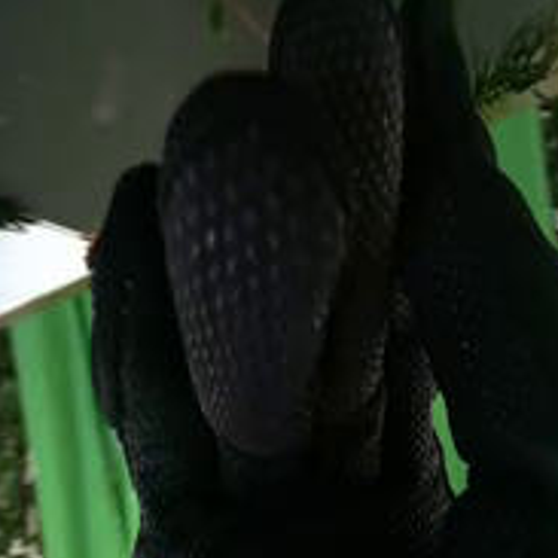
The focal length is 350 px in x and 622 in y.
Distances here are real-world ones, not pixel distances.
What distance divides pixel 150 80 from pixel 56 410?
1.403m

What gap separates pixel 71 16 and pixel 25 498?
124.80 inches

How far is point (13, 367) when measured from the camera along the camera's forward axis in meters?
2.564

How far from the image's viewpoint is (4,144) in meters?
0.169

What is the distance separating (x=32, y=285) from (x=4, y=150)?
192 millimetres

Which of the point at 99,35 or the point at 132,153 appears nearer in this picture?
the point at 99,35

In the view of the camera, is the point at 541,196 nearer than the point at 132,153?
No

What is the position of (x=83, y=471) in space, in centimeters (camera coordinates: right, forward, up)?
(-73.8, 131.4, -40.9)

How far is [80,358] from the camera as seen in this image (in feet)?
4.348

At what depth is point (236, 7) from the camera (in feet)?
0.504

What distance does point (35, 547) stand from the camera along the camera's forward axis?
2.562 m

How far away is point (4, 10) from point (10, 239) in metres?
0.157

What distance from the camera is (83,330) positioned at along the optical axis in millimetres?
1331

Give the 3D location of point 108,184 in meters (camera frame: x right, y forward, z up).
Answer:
(-0.114, 0.234, 0.036)

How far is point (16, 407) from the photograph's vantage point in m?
2.565

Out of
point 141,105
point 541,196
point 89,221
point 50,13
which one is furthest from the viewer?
point 541,196

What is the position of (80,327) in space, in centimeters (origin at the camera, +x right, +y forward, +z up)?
(-75.7, 133.3, -10.5)

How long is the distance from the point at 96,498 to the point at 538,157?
1686 mm

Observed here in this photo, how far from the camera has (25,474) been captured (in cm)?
256.8

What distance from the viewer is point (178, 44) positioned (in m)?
0.158

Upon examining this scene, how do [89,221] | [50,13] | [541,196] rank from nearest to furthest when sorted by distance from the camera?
[50,13], [89,221], [541,196]

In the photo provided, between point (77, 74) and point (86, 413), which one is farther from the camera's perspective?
point (86, 413)

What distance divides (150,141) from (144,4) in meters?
0.081
